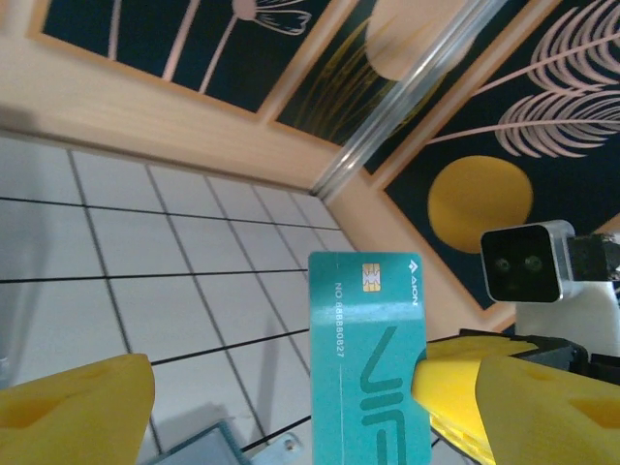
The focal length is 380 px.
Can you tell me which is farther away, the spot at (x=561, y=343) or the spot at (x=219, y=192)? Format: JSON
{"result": "spot at (x=219, y=192)"}
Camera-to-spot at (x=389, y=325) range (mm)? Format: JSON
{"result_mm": 151}
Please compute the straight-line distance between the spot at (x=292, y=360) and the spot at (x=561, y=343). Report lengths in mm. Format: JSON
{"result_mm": 335}
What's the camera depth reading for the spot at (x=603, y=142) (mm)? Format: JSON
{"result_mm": 578}
